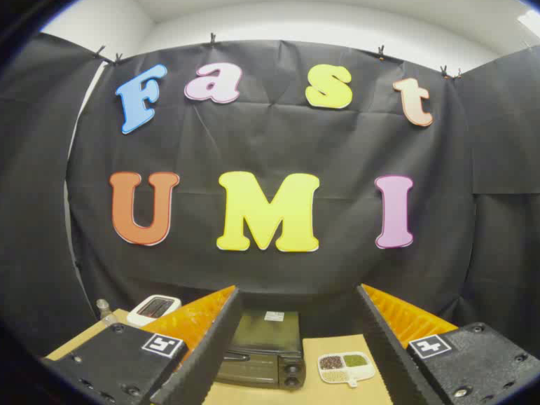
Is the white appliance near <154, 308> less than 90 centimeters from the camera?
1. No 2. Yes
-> 2
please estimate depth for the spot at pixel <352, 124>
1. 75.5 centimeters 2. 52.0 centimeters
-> 1
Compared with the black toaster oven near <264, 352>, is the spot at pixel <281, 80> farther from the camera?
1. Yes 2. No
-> 1
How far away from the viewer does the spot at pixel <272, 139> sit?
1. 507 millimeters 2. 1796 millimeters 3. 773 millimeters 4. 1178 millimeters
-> 3
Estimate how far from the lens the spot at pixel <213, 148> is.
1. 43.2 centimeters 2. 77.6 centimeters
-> 2
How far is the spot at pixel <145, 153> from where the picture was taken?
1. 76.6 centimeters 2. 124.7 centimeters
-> 1
